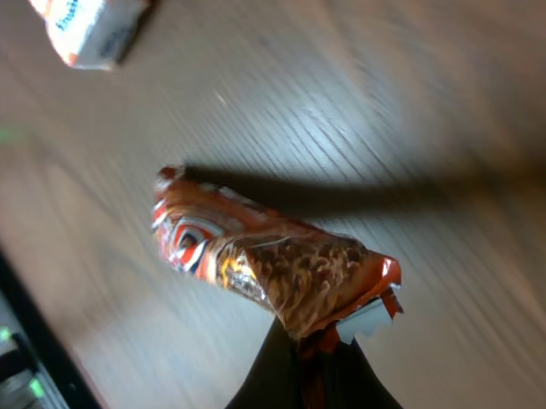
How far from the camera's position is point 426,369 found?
0.159 m

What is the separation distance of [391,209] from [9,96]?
31.1 cm

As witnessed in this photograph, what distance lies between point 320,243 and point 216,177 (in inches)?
4.71

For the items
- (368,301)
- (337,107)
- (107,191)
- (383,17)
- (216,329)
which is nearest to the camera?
(368,301)

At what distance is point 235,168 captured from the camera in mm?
192

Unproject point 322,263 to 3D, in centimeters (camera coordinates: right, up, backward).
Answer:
(1.1, -1.3, -8.5)

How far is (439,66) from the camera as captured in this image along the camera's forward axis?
124 mm

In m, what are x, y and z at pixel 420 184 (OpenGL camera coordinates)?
(0.056, 0.008, -0.140)

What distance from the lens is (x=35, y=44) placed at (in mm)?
267

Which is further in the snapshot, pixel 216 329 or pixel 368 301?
pixel 216 329

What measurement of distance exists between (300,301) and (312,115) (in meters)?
0.099

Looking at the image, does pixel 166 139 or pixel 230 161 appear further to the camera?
pixel 166 139

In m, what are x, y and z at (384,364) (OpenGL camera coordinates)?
(0.052, -0.075, -0.172)

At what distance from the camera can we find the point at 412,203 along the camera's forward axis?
14.4 centimetres

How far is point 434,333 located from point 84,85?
247mm

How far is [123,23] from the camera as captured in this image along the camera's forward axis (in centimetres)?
19.1

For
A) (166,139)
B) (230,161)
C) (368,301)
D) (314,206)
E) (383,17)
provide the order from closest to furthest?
(368,301), (383,17), (314,206), (230,161), (166,139)

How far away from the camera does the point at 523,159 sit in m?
0.117

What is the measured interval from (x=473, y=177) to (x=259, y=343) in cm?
15.0

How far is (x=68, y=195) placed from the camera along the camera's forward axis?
29.7 cm

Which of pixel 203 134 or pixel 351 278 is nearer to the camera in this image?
pixel 351 278

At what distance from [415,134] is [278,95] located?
0.204 ft

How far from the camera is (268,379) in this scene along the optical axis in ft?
0.206
